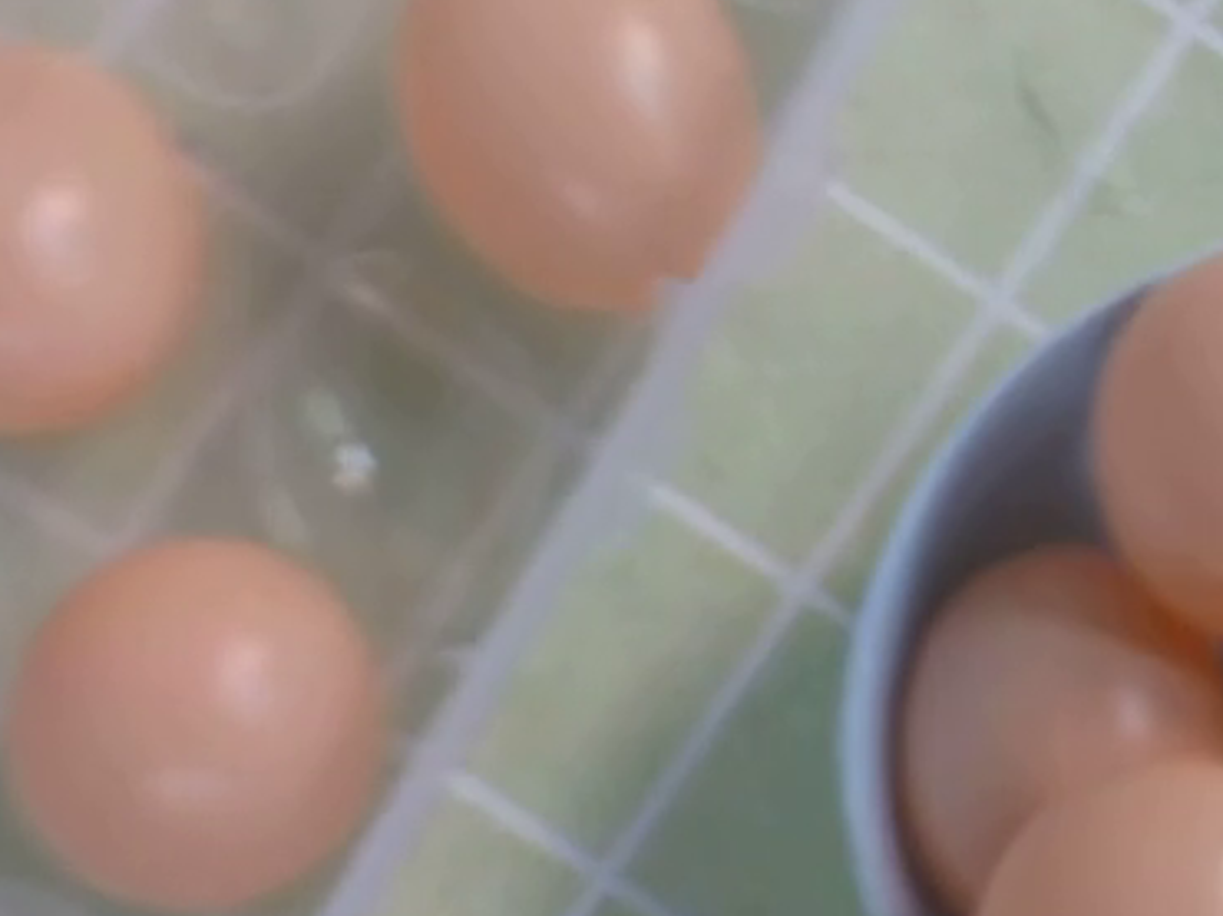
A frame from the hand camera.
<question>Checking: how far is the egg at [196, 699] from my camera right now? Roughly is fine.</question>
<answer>Roughly 0.23 m.</answer>
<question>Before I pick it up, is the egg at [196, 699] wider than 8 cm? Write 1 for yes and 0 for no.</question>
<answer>0</answer>
